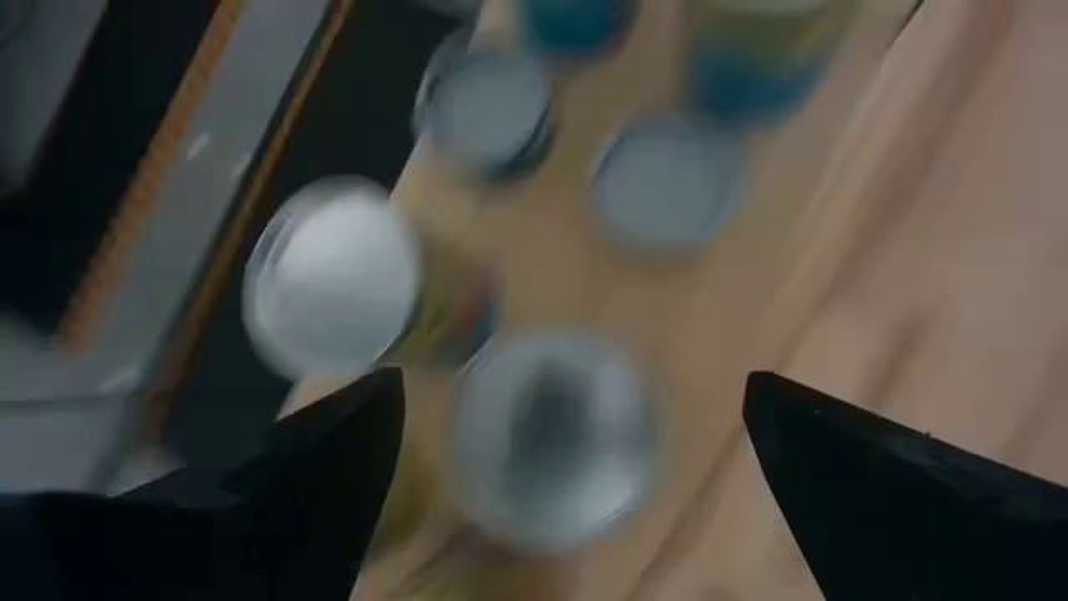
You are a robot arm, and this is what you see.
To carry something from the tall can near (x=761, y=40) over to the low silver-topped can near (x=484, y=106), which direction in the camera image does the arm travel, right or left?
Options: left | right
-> left
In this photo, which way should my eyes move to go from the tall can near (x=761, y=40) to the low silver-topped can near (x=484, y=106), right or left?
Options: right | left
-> left
